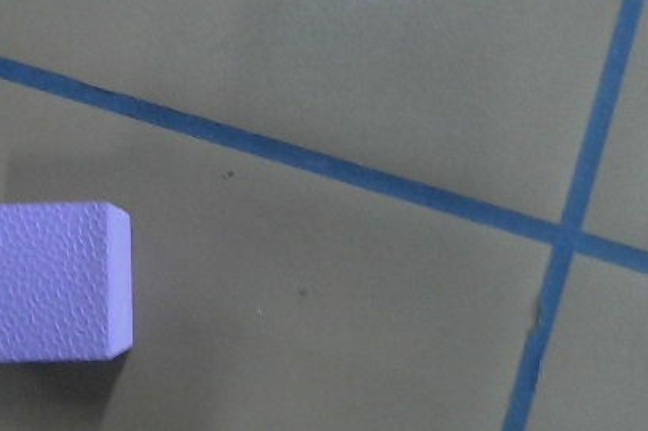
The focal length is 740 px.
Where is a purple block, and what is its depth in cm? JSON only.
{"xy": [43, 268], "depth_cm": 28.7}
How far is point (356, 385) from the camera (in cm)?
34.0
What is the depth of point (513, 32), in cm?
34.7
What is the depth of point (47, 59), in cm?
35.2
